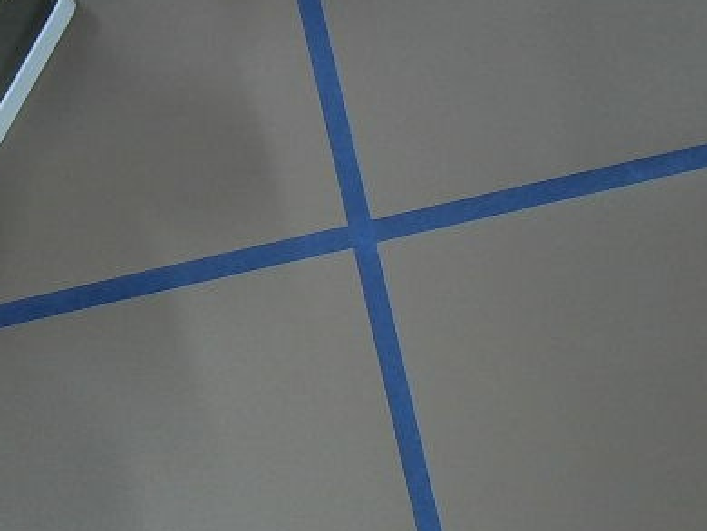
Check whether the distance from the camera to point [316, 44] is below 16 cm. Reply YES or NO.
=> NO
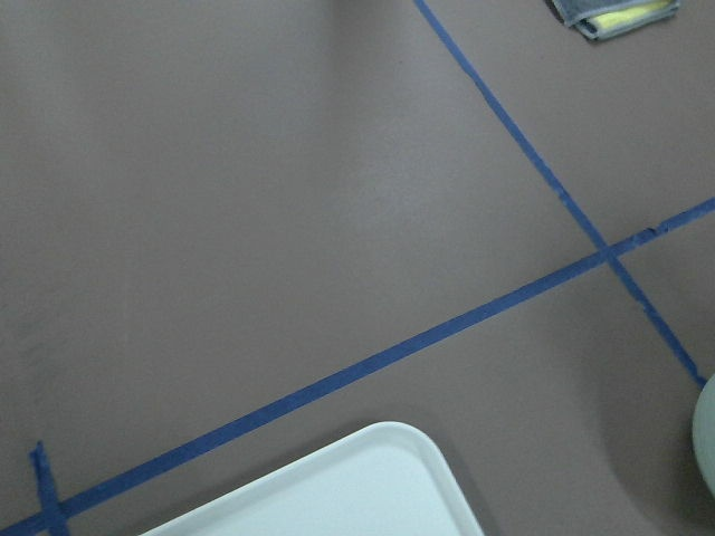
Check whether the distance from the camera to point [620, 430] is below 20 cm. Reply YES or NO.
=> NO
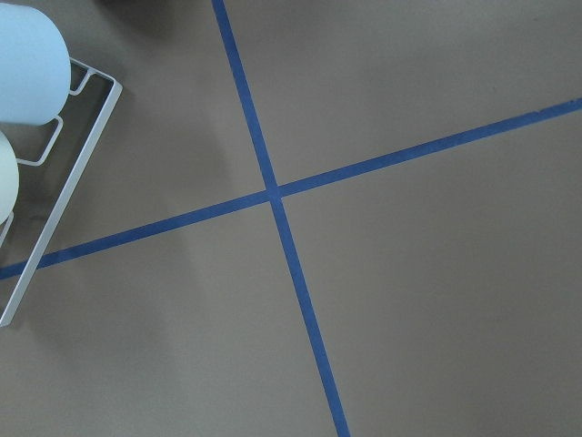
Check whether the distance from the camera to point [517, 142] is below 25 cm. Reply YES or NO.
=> NO
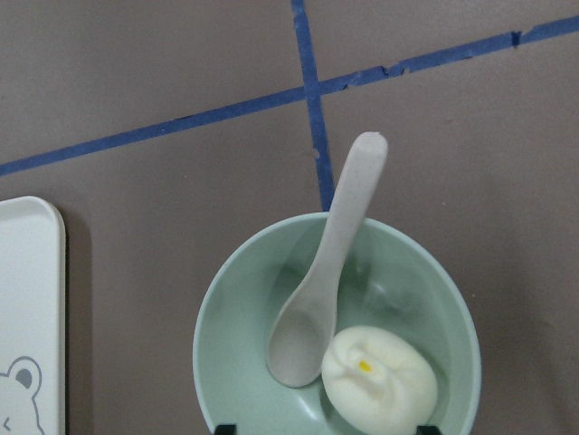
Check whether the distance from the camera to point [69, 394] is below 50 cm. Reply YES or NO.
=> YES
